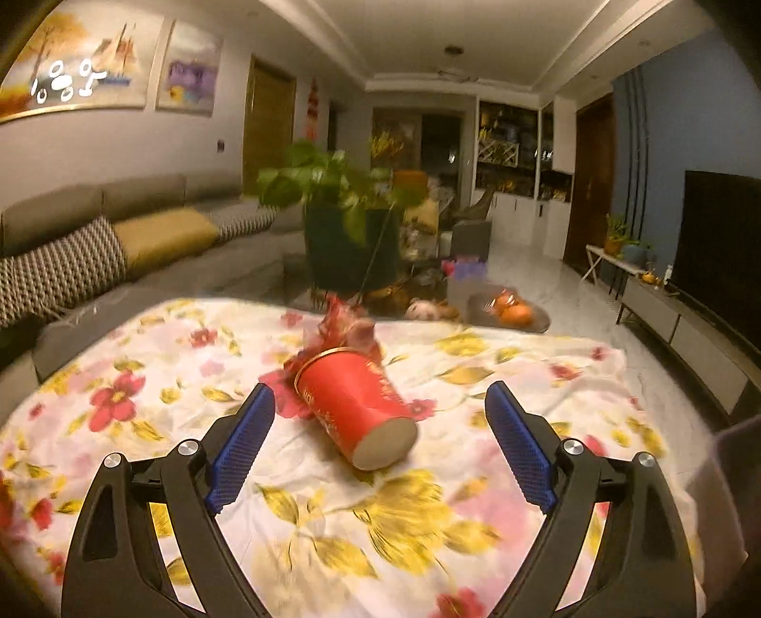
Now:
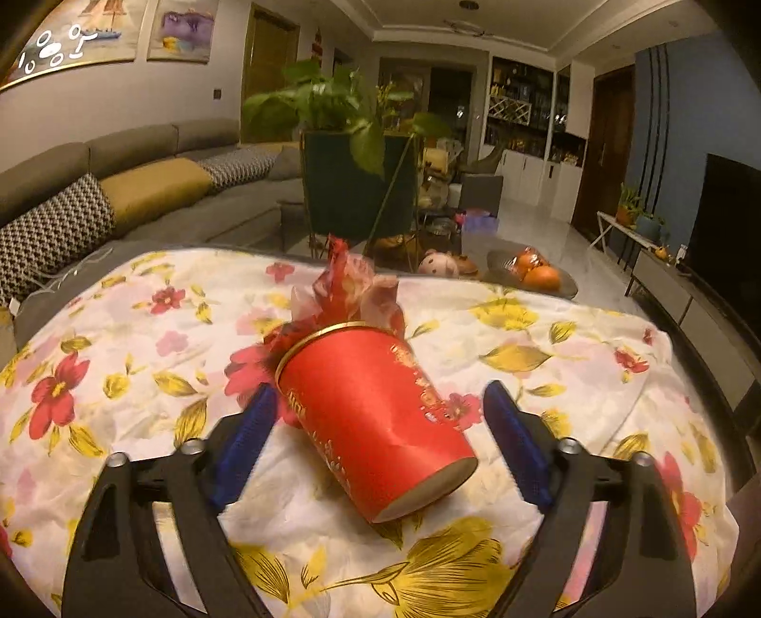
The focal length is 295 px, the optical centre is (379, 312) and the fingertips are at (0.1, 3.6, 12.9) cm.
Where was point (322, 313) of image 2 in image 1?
[324, 343]
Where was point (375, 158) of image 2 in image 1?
[360, 230]
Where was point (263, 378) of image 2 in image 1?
[282, 391]
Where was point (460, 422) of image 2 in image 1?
[417, 416]
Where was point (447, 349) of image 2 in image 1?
[413, 371]
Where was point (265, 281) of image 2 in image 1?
[280, 326]
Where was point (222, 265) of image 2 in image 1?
[244, 313]
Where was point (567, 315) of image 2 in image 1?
[516, 342]
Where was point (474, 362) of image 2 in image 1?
[433, 378]
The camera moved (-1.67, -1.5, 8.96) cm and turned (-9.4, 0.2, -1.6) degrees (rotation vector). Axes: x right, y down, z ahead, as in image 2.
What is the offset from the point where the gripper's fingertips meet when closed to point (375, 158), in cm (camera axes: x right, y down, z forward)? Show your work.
Same point in image 1: (360, 230)
Lens distortion: too large to triangulate
Depth by eye ≈ 25.6 cm
Right of the camera ≈ -0.3 cm
Down from the camera ≈ -14.8 cm
From the fingertips = (right, down, depth) - fingertips = (-0.3, -14.8, 25.6) - (0.1, 3.6, 12.9) = (-0.4, -18.4, 12.7) cm
If I closed now, would that point be between the fingertips? no
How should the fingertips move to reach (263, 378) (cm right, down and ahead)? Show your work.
Same point in image 1: (282, 391)
Lens distortion: small
With the camera's turn undone = (282, 391) rotated by (9.4, -0.2, 1.6) degrees = (282, 338)
Disparity in y = 338 - 378 = -40 px
Pixels from centre = 338 - 312 = 26 px
Depth = (focal length × move down - pixels from centre × move ahead) / disparity = (295 × (-1.5) - 26 × 8.96) / (-40) = (-442.5 - 232.96) / (-40) = -675.46 / (-40) = 16.9 cm
Right of the camera ≈ -7.2 cm
Down from the camera ≈ 4.1 cm
From the fingertips = (right, down, depth) - fingertips = (-7.2, 4.1, 16.9) - (0.1, 3.6, 12.9) = (-7.3, 0.5, 4.0) cm
If I closed now, would that point be between the fingertips? no
